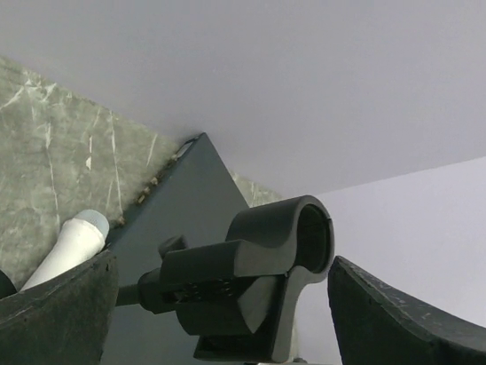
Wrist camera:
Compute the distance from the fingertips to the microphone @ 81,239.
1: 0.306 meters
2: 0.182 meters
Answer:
1: 0.306 meters
